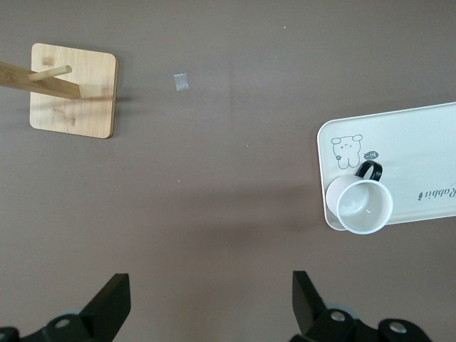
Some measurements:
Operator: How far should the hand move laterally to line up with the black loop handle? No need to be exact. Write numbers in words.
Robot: Right: twenty-six centimetres.
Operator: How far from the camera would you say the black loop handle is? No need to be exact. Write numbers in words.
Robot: Fifty-one centimetres.
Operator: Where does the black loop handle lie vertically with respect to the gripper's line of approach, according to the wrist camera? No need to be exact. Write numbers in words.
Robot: Up: five centimetres.
